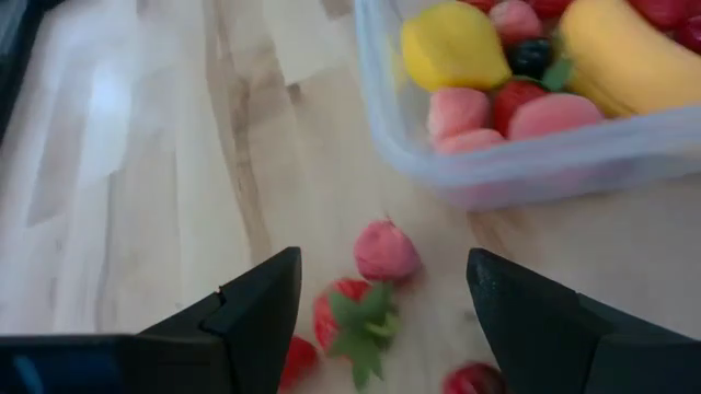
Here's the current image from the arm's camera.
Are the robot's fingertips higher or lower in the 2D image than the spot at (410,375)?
Higher.
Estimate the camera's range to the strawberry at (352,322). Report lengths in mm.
135 mm.
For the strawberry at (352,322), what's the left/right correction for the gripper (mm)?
Left: 11 mm.
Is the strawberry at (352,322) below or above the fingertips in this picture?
Below.
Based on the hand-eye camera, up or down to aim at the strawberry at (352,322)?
Down.
